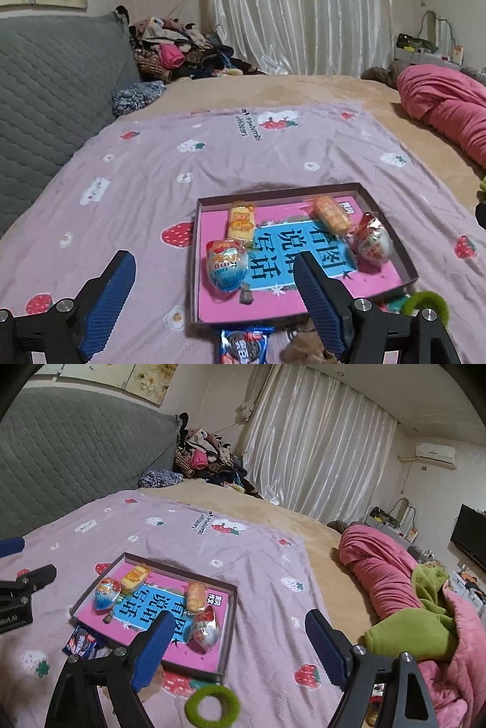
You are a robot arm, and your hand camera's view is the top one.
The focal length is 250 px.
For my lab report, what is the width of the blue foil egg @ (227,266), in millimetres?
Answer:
53 millimetres
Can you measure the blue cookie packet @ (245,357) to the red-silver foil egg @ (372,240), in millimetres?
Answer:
222 millimetres
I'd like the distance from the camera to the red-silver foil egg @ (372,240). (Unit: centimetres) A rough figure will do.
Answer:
29 centimetres
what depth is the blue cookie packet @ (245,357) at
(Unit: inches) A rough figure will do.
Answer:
9 inches
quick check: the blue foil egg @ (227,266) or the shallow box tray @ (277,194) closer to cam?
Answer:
the blue foil egg
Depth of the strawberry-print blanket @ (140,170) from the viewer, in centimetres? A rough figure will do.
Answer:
57 centimetres
